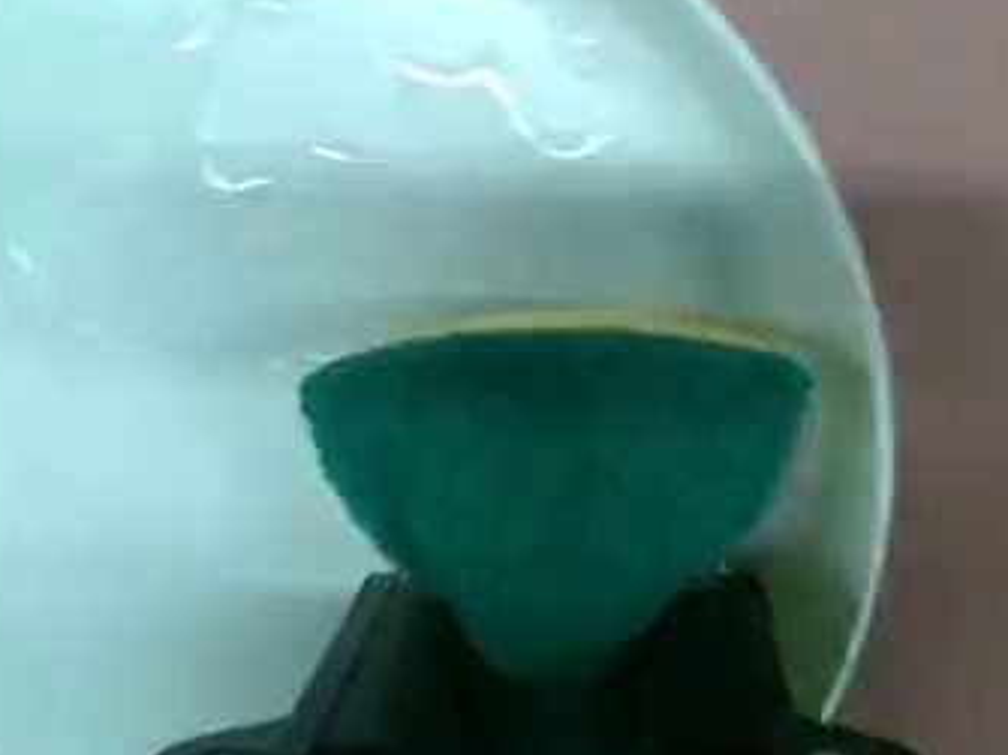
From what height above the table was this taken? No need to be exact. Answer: About 17 cm.
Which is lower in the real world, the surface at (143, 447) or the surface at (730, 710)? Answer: The surface at (143, 447).
